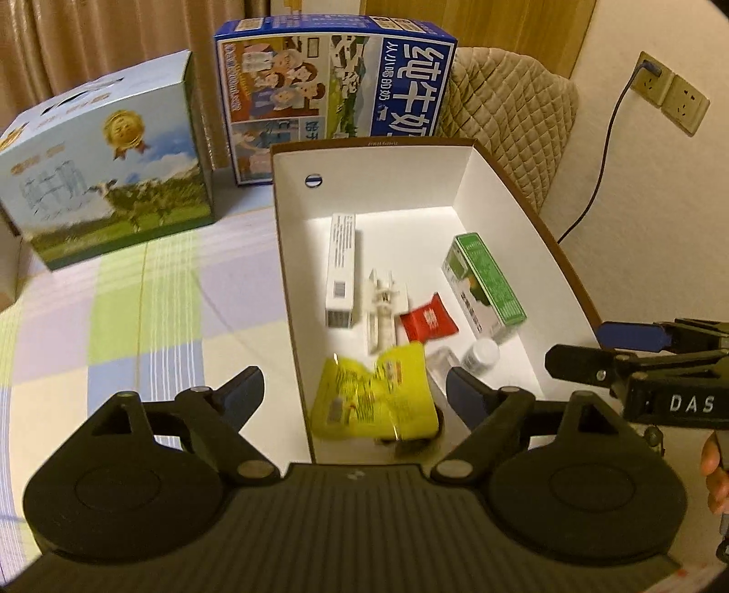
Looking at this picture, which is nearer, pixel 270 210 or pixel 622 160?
pixel 270 210

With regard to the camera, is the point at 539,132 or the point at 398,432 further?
the point at 539,132

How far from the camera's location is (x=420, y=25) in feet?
1.079

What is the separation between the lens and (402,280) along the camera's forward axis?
0.380 m

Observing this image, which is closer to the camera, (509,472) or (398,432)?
(509,472)

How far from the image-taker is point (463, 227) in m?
0.437

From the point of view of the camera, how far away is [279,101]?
351 mm

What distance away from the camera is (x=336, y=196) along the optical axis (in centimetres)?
39.8

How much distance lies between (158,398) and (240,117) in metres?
0.328

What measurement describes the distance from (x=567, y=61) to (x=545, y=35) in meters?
0.108

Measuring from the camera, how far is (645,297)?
1.714ft

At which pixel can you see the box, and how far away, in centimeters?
(520, 196), 32.0 centimeters

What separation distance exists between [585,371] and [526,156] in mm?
597

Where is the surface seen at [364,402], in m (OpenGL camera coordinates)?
(0.007, -0.095, -0.276)

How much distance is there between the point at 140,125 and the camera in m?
0.261

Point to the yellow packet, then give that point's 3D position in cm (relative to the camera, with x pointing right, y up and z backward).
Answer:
(374, 397), at (1.5, -9.0, -27.2)

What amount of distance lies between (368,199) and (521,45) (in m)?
0.437

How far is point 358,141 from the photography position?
33.8cm

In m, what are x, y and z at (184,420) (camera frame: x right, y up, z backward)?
(-0.045, -0.035, -0.077)
